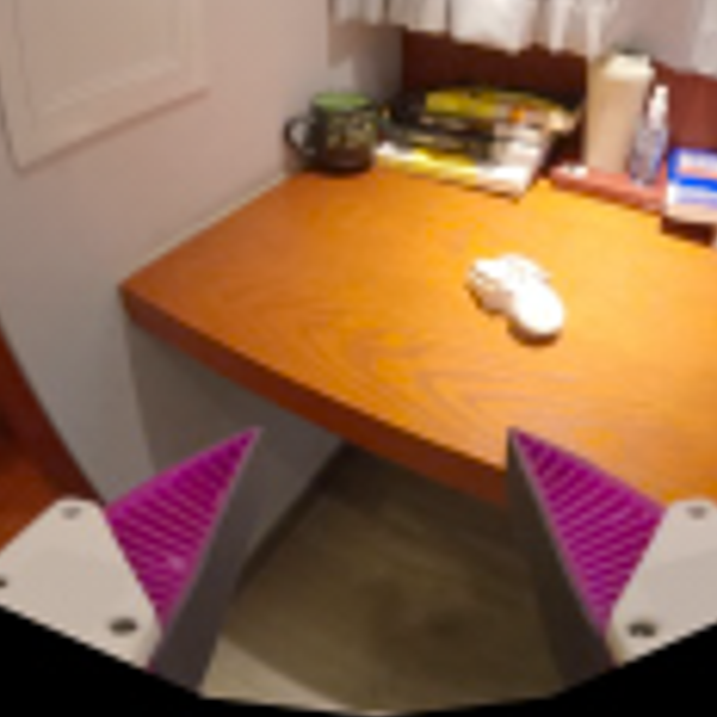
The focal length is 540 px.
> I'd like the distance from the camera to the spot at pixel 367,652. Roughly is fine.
It's roughly 100 cm from the lens.
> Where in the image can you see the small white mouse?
522,293
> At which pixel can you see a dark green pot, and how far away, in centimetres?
336,132, 64 cm
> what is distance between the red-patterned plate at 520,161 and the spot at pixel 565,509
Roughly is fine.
I can't tell, because I don't see any red-patterned plate.
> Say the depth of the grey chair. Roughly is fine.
I can't spot any grey chair.
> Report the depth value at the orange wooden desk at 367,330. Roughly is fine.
Looks like 47 cm.
